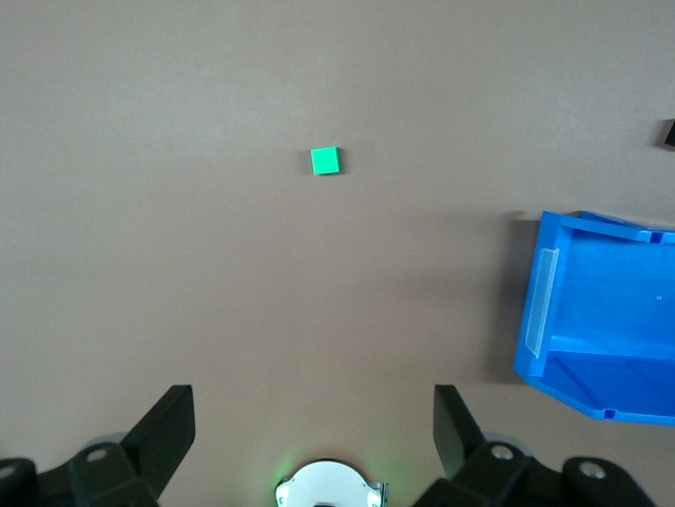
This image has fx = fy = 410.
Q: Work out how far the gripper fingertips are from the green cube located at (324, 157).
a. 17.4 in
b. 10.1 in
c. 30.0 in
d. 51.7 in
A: a
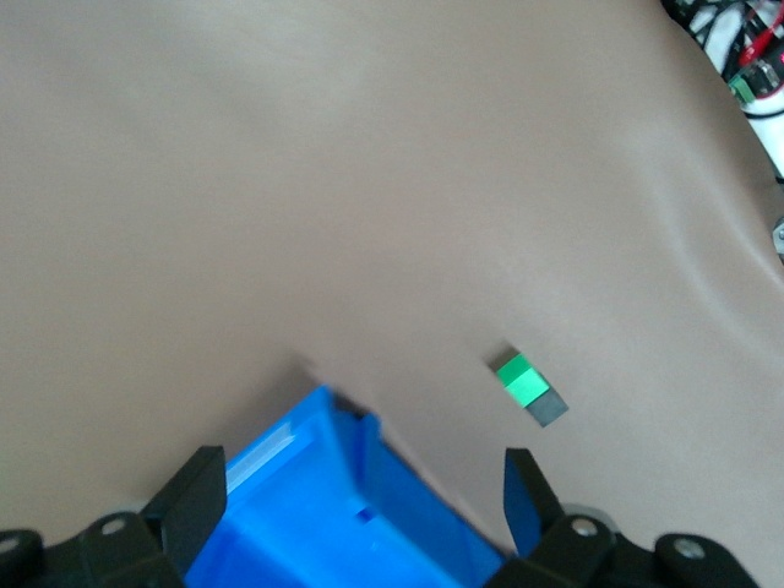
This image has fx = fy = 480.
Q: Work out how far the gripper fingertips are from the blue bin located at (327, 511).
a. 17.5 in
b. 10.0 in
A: a
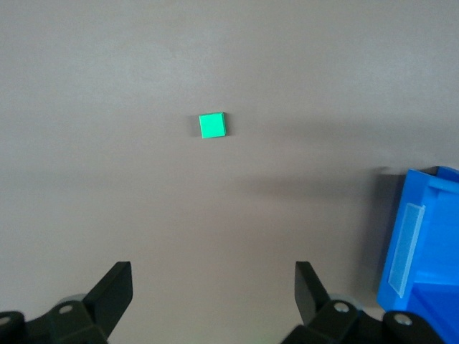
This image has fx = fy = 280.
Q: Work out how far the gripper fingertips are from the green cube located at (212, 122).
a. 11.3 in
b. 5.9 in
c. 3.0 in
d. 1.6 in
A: a
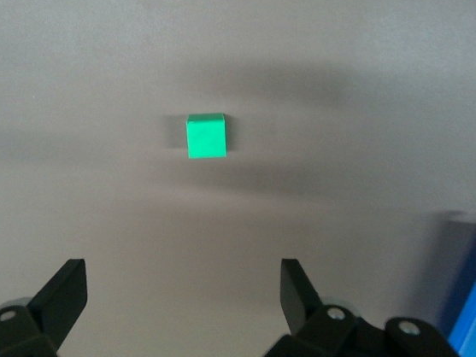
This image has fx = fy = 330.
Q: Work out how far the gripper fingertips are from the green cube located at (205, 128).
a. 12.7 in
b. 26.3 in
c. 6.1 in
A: c
